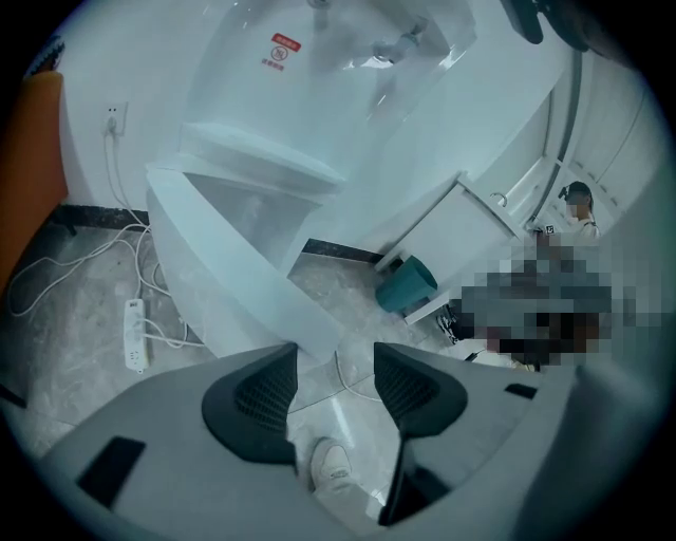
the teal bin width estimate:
185mm
